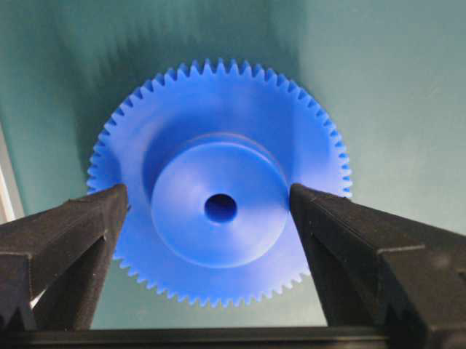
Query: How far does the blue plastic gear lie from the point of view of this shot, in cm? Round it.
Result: 16 cm
